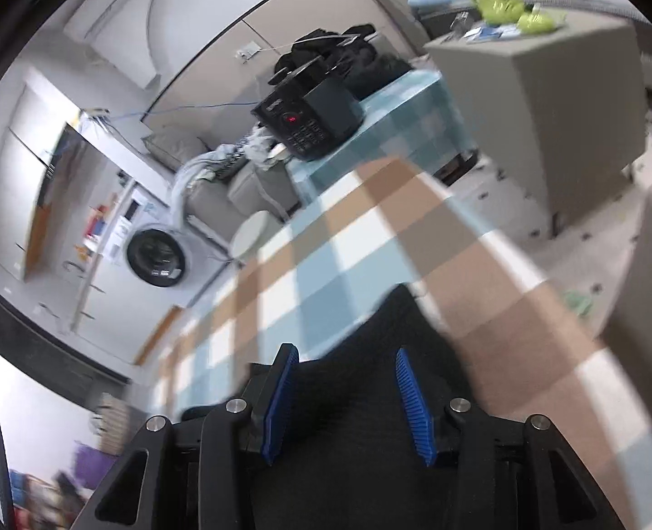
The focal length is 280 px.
**Question:** Report the depth value at the spot at (x=203, y=78).
(A) 2.8 meters (B) 1.8 meters
**Answer:** (B) 1.8 meters

**Question:** Report the depth value at the spot at (x=486, y=242). Roughly is fine.
**Answer:** 0.2 meters

**Question:** Report the depth value at the spot at (x=173, y=278).
(A) 0.4 meters (B) 0.8 meters (C) 1.8 meters
**Answer:** (C) 1.8 meters

**Question:** Report the depth value at the spot at (x=423, y=180).
(A) 0.3 meters (B) 1.1 meters (C) 2.1 meters (D) 0.6 meters
**Answer:** (A) 0.3 meters

